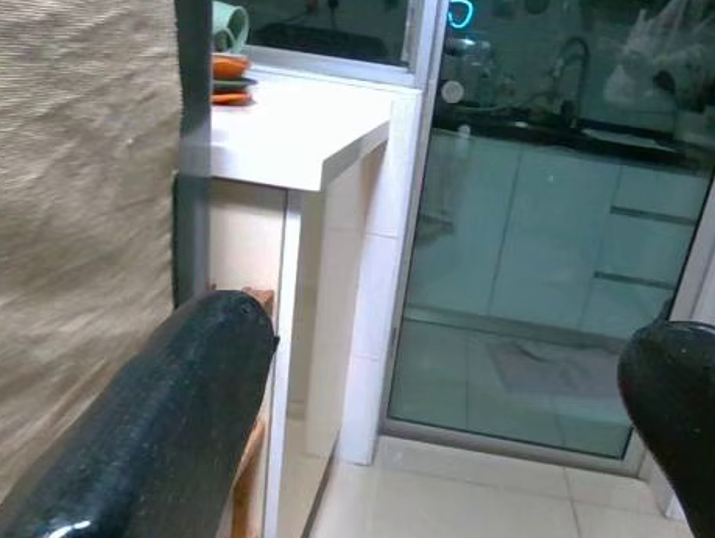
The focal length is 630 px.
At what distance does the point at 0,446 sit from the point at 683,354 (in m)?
0.33

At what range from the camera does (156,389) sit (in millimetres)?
70

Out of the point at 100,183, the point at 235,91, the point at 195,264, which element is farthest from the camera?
the point at 235,91

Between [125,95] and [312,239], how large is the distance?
0.37 meters

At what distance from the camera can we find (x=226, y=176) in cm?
65.0

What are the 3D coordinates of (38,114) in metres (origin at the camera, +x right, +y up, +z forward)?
(-0.151, 0.073, 0.311)

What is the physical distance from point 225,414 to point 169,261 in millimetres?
401

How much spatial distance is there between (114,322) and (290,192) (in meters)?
0.31

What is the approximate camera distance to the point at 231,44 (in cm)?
97.0

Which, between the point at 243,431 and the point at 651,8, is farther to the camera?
the point at 651,8

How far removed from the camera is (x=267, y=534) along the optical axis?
0.83 metres

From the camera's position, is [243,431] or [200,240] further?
[200,240]

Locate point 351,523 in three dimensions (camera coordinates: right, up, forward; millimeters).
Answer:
(-10, -443, 1093)

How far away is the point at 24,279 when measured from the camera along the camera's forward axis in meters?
0.32

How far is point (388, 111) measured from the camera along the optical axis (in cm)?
103.3

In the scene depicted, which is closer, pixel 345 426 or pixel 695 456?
pixel 695 456

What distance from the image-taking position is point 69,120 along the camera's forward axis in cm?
33.3

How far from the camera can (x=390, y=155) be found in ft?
3.43

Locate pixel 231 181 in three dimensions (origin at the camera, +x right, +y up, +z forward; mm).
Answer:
(-131, 91, 669)

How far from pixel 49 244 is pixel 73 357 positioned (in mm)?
70

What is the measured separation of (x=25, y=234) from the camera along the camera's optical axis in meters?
0.31

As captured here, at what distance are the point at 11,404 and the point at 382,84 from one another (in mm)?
824

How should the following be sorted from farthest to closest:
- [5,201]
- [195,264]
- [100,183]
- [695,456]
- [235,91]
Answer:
[235,91] > [195,264] > [100,183] > [5,201] > [695,456]
